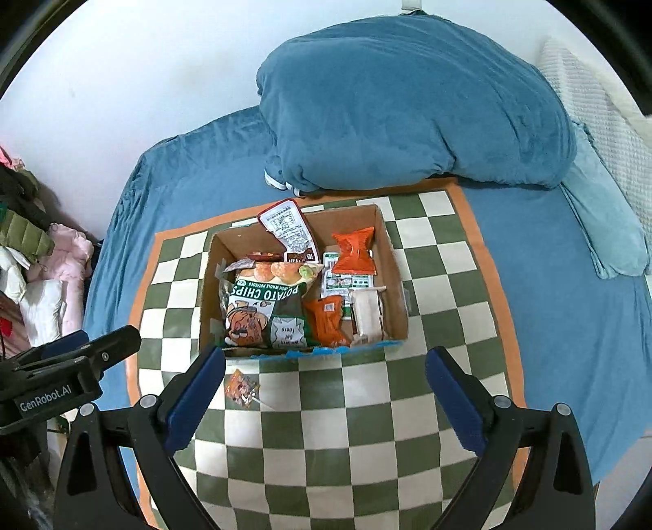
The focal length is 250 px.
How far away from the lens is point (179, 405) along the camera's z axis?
0.069 m

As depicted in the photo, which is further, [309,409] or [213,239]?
[213,239]

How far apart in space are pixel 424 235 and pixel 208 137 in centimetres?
88.0

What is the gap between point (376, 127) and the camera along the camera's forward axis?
1.330 feet

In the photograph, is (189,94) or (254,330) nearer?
(254,330)

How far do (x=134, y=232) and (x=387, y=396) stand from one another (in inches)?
33.96

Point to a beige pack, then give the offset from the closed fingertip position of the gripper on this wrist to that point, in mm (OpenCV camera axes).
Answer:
(367, 314), offset (72, 27, 297)

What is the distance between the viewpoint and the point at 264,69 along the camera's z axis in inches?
17.48

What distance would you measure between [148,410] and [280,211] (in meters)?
0.420

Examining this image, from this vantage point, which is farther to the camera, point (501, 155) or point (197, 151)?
point (197, 151)

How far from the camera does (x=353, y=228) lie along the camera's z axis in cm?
49.3

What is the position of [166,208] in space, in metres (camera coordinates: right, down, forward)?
(-0.521, -0.225, 0.693)

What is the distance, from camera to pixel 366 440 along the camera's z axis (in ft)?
1.184

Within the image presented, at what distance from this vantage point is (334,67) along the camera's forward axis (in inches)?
15.17

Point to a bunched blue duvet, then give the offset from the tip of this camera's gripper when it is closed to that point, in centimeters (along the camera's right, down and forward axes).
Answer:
(408, 106), offset (15.7, -36.0, 25.0)

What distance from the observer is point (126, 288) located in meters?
0.567

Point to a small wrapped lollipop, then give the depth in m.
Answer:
(241, 387), 0.433 m

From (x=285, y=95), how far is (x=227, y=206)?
0.347 metres

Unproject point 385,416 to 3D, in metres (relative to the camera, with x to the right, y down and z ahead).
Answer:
(0.105, 0.237, 0.376)

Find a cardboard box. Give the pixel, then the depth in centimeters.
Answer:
(393, 261), 39.4 centimeters

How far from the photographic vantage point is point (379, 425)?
1.216 ft

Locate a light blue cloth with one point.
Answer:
[607, 228]

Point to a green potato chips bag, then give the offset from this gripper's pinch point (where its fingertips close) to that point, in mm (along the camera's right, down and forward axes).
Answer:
(265, 310), offset (-100, 19, 284)
